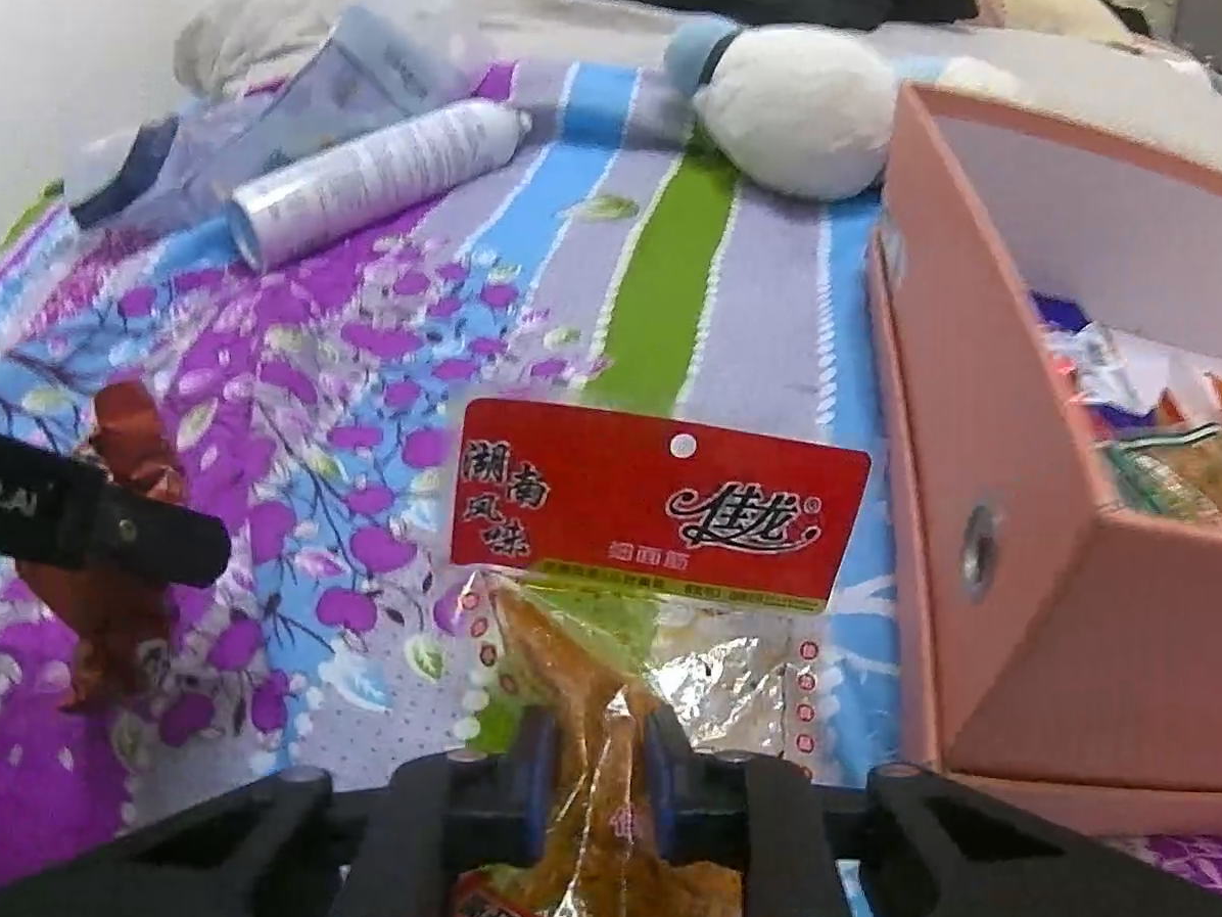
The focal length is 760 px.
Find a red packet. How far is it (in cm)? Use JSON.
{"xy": [559, 488], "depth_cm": 16.7}
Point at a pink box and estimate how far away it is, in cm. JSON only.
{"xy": [1110, 668], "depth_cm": 12.7}
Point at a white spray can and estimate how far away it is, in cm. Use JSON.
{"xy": [303, 207], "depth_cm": 40.4}
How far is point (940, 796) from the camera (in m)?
0.081
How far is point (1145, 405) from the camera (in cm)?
24.9
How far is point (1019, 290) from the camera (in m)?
0.150
